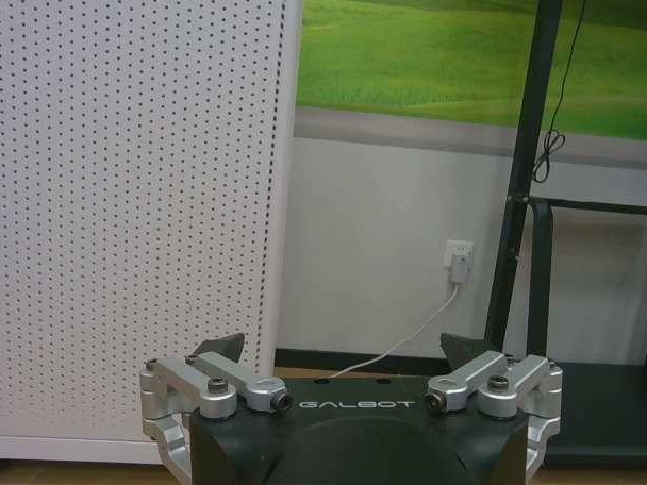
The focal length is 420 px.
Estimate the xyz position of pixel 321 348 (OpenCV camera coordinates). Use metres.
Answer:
(-0.005, 0.328, 1.295)

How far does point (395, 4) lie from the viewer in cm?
114.1

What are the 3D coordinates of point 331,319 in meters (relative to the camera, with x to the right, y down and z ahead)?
(0.024, 0.236, 1.281)

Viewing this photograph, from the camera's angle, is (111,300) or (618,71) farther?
(618,71)

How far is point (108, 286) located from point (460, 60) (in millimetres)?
1062

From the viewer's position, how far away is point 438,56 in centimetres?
116.9

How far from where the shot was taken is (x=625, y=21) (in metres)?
1.180

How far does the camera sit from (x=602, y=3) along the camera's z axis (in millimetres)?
1169

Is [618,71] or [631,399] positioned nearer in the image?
[631,399]

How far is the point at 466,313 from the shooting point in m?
1.298

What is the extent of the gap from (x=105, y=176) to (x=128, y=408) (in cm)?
40.3

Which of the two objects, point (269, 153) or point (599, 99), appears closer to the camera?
point (269, 153)

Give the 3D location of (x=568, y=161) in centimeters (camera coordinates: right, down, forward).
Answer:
(72.9, -24.2, 123.9)

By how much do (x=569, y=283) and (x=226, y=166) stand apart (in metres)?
1.148

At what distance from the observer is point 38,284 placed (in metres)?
0.682

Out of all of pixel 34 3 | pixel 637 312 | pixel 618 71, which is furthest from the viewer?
pixel 637 312

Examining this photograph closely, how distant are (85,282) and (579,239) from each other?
1322 millimetres

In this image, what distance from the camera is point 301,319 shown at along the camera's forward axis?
1.277 metres

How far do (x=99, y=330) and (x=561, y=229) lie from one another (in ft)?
4.089

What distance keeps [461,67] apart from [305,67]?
439mm

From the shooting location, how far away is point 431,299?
50.61 inches

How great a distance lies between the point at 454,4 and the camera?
1149mm

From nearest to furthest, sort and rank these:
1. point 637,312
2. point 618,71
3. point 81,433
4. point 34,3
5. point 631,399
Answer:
point 34,3
point 81,433
point 631,399
point 618,71
point 637,312
